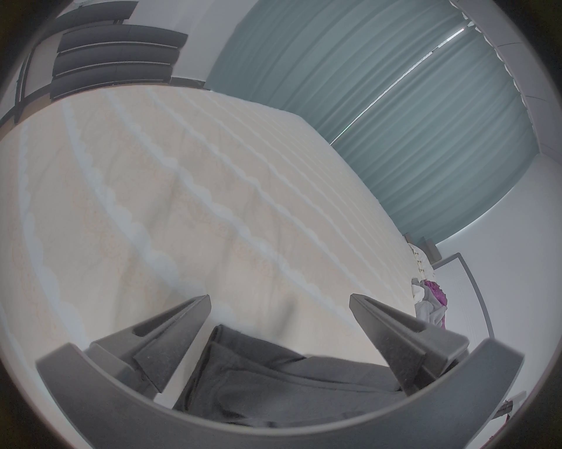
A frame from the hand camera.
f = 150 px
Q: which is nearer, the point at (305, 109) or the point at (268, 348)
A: The point at (268, 348)
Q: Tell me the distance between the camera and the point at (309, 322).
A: About 14.3 centimeters
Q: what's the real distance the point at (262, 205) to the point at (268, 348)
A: About 15.8 centimeters
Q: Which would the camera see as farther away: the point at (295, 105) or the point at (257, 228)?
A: The point at (295, 105)
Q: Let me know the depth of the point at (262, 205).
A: About 19.7 centimeters
